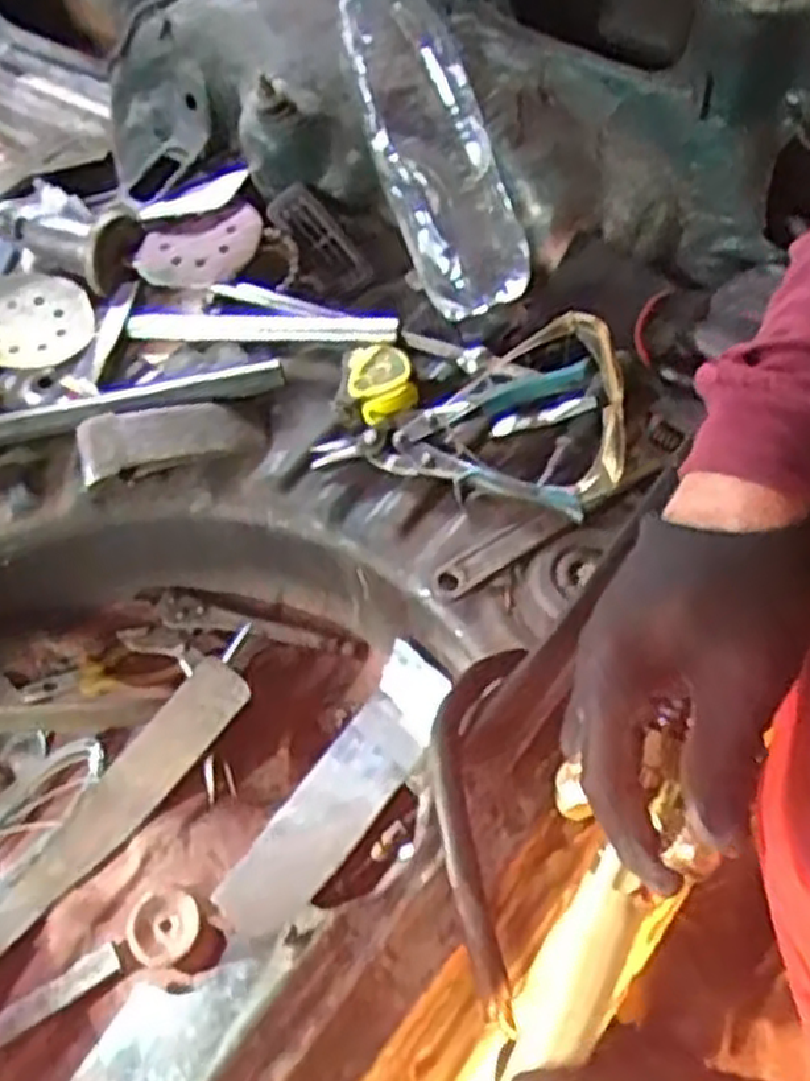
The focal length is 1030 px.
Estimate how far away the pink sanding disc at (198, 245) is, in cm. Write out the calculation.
Endpoints: (133, 268), (264, 227)
Real span ≈ 12.7 cm
Apparent span = √((264 − 133)² + (268 − 227)²) = 137 px
Depth = focal length × real span / apparent span = 1030 × 12.7 / 137 = 95.5 cm
